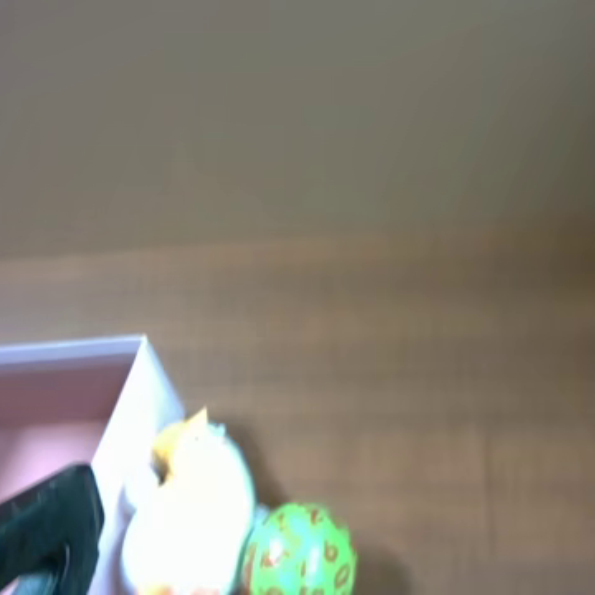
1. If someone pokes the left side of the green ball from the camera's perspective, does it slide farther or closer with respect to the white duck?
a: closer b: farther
b
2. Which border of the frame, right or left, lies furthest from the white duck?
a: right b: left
a
